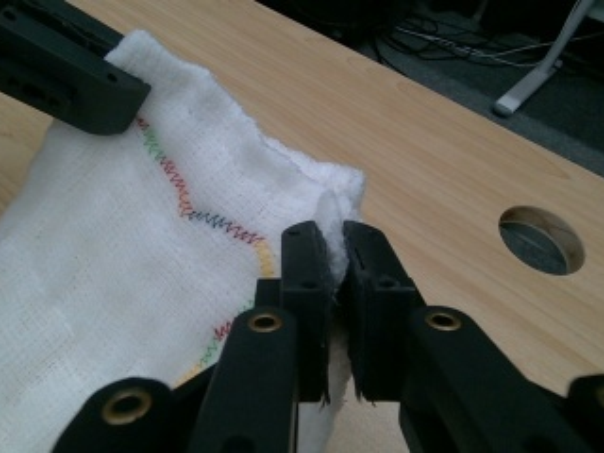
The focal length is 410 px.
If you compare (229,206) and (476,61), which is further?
(476,61)

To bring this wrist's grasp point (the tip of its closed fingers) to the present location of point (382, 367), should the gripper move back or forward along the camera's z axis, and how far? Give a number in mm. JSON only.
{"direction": "back", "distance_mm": 36}

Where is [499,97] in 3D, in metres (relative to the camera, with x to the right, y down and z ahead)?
(0.743, -0.488, 1.551)

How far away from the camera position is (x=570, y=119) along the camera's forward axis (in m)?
1.516

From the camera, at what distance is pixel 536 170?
27.8 cm

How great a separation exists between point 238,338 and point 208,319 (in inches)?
1.52

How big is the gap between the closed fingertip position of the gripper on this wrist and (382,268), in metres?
0.034

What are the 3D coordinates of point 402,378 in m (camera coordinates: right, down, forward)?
(0.019, 0.028, 0.076)

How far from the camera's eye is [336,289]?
0.306 ft

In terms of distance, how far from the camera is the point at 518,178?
272 millimetres

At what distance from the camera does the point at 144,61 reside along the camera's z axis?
0.380ft

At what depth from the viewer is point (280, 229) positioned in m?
0.101

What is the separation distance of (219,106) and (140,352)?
7.2 centimetres

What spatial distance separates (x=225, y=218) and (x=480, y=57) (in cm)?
188.1

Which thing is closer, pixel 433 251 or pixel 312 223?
pixel 312 223

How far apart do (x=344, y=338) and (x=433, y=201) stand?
17.8 cm

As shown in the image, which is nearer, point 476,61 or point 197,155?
point 197,155

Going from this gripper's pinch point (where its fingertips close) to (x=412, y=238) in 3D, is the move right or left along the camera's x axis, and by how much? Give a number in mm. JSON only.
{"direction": "right", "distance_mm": 54}

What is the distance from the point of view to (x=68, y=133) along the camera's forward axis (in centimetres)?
11.9

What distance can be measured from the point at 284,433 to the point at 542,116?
1.765m

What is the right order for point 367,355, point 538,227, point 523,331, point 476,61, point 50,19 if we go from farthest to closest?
point 476,61
point 538,227
point 523,331
point 50,19
point 367,355

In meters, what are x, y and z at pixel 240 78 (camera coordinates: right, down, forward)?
(-0.046, -0.111, 0.305)

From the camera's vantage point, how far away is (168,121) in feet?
0.374

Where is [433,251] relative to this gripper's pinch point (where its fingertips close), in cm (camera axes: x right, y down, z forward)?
(6.5, 0.8, 11.3)

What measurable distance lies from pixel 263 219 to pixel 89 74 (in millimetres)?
65

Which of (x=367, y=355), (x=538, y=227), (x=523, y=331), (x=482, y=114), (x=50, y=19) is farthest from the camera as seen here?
(x=482, y=114)

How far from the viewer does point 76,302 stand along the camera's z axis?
0.119 meters
